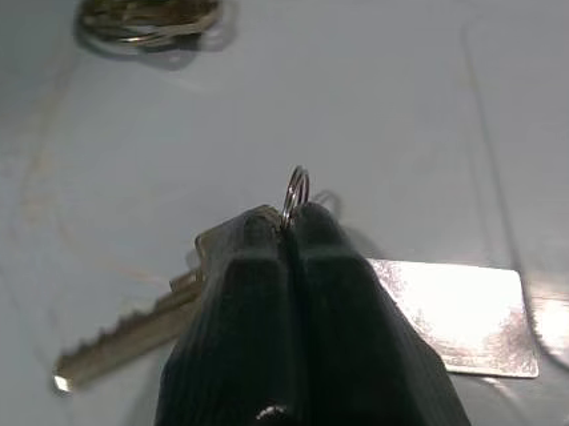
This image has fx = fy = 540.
Camera-to-key @ (x=128, y=333) range? approx. 104 millimetres
depth of the surface at (x=385, y=48) approx. 144 millimetres
Tell me the distance from the viewpoint to the surface at (x=153, y=63). approx. 144 millimetres
What's the distance to the surface at (x=95, y=40) from the camera position? approx. 149 millimetres
Distance from the key @ (x=128, y=333) to the surface at (x=385, y=48)? approx. 97 millimetres
What's the depth of the surface at (x=401, y=12) in this frame? approx. 151 millimetres
What's the camera's distance to the surface at (x=460, y=15)? approx. 150 millimetres
